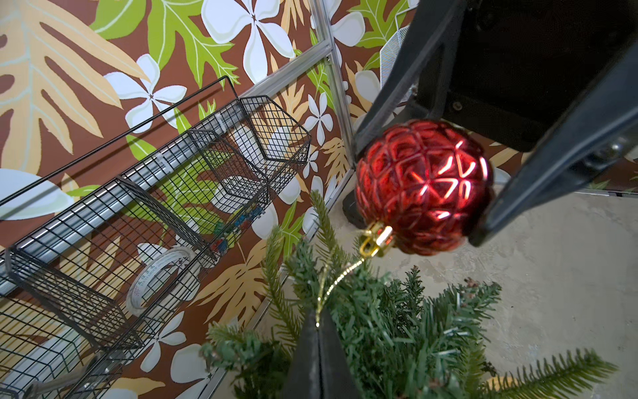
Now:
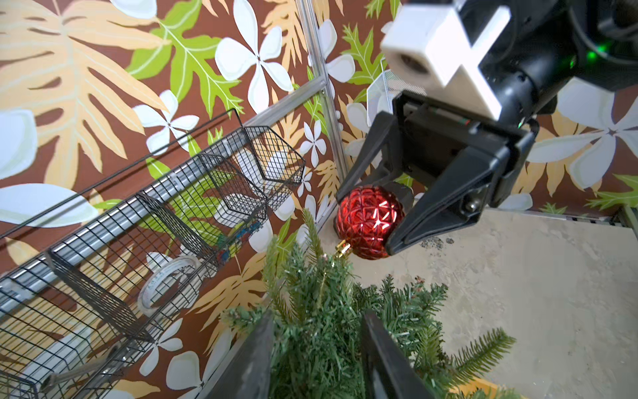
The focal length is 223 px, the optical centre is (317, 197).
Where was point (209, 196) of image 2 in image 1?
[204, 180]
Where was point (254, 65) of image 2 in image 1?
[249, 25]
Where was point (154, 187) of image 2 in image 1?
[137, 169]
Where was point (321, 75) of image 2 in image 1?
[326, 40]
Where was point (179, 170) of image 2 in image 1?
[166, 149]
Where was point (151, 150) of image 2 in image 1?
[131, 126]
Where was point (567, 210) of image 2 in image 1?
[609, 185]
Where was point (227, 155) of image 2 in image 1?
[222, 132]
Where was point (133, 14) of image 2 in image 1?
out of view
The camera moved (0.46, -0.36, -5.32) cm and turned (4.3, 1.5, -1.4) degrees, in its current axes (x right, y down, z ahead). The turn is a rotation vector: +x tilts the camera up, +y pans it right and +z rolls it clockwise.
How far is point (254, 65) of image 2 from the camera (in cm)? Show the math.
Match in image 1: (249, 25)
Lens distortion: small, but non-square pixels can throw off triangulation
Depth ≈ 51.9 cm
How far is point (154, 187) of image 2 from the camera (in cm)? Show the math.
Match in image 1: (137, 169)
Lens distortion: small
Without the rotation = (137, 169) rotated by (-4.3, -1.5, 1.4) degrees = (129, 181)
Disparity in x = 129 - 154 = -25 px
Pixels from centre = 129 - 317 = -188 px
Depth = (focal length * move right - pixels from centre * move ahead) / disparity = (223 * 0.46 - (-188) * (-5.32)) / (-25) = (102.58 - 1000.16) / (-25) = -897.58 / (-25) = 35.9 cm
